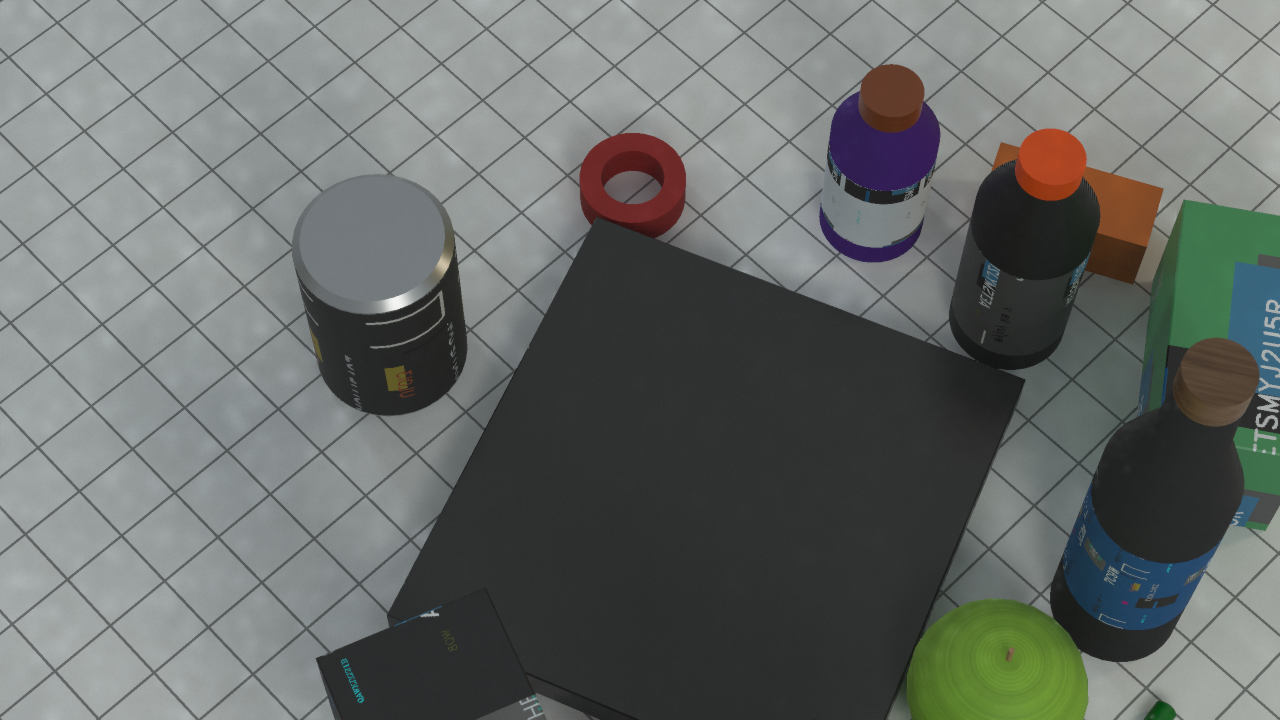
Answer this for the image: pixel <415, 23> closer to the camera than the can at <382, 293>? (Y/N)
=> N
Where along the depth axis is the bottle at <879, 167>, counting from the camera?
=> 1.148 m
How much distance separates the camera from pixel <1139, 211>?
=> 1.192 m
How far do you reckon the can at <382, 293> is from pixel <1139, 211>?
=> 0.380 m
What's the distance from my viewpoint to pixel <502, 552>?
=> 1.122 m
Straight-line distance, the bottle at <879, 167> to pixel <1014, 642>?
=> 0.241 m
